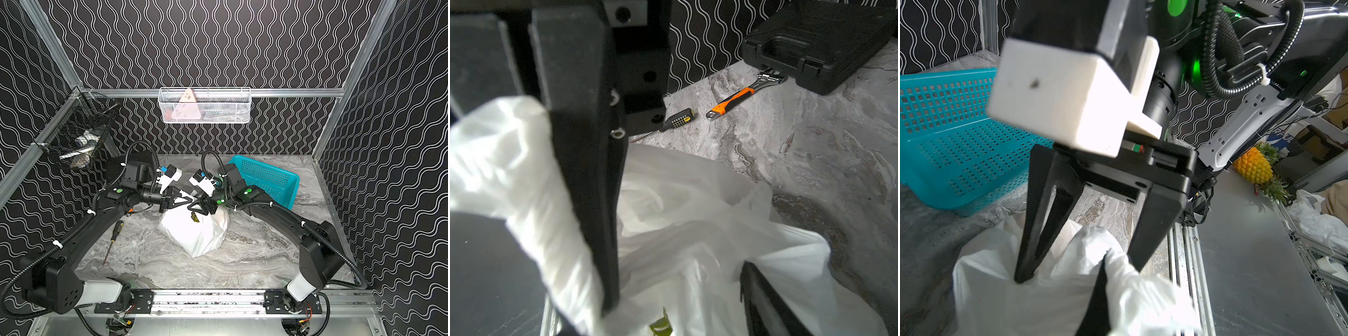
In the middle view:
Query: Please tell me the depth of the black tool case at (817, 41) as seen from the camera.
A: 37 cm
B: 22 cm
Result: A
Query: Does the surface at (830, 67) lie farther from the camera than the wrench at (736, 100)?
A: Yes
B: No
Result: B
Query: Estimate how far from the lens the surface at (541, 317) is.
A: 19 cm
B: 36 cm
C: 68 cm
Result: B
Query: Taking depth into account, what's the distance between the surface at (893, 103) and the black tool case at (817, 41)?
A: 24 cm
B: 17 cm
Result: B
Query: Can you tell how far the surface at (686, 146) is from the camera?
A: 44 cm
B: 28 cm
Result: A
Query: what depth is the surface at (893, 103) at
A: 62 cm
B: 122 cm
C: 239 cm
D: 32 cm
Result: D
